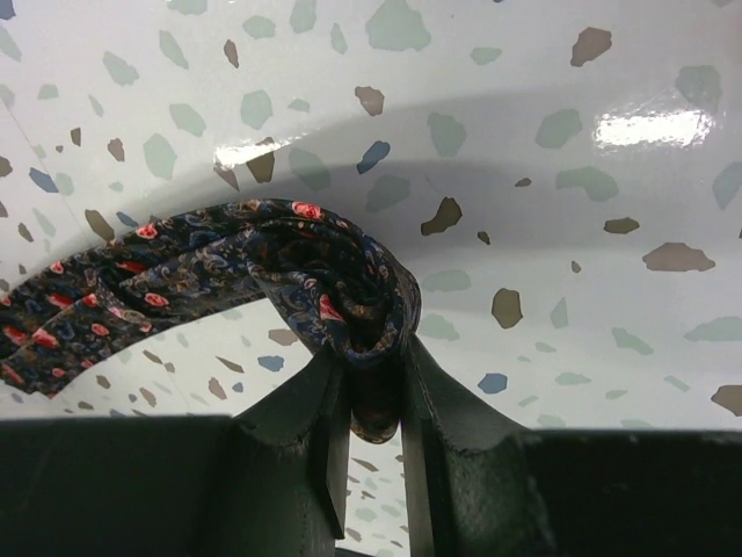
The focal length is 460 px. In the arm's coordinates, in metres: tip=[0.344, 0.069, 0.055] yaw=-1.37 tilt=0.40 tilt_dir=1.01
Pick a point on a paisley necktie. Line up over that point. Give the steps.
Paisley necktie: pixel (336, 284)
Where the gripper would land: (411, 265)
Gap right in the image ≈ -0.012 m
Gap up in the image ≈ 0.019 m, after correcting for the viewing angle (in raw pixels, the point is below the landing spot)
Image right, in the arm's axes = (cos(yaw), sin(yaw)) = (cos(-1.37), sin(-1.37)) = (0.199, -0.980)
Image up, in the arm's axes = (-sin(yaw), cos(yaw)) = (0.980, 0.199)
Move = gap right × image right + gap up × image up = -0.012 × (0.199, -0.980) + 0.019 × (0.980, 0.199) = (0.016, 0.016) m
Goal = tip + move = (0.344, 0.069) + (0.016, 0.016) = (0.360, 0.085) m
Distance to move = √(0.016² + 0.016²) = 0.023 m
Lined up to begin with (within 0.02 m)? 0.023 ≥ 0.02, so no
